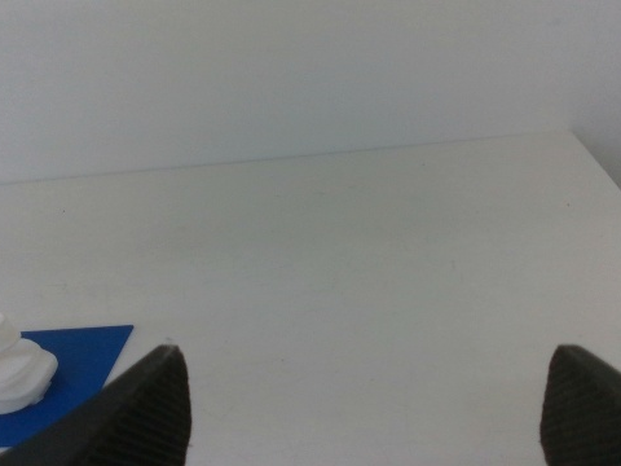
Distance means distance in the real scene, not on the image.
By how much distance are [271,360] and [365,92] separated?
341 millimetres

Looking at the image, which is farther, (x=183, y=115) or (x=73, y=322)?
(x=183, y=115)

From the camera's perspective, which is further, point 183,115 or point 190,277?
point 183,115

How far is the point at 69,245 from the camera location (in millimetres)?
537

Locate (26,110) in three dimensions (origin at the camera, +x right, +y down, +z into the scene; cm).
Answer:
(-30.1, -13.0, 63.4)

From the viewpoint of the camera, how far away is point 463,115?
2.031 feet

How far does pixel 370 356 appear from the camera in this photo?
1.180 feet

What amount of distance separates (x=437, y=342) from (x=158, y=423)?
0.933 ft

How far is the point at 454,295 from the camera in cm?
40.2

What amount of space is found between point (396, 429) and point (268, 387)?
0.267 feet

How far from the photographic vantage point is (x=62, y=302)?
1.504 feet

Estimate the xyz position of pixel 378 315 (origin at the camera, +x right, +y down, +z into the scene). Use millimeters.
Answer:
(46, 56, 394)

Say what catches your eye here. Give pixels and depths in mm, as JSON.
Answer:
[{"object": "mat", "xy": [75, 352], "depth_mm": 399}]

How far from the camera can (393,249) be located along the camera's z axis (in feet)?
1.517

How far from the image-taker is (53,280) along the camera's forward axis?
48.8cm

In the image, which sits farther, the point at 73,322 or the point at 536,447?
the point at 73,322

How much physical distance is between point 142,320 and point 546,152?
0.421 meters

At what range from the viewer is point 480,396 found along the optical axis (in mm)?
322
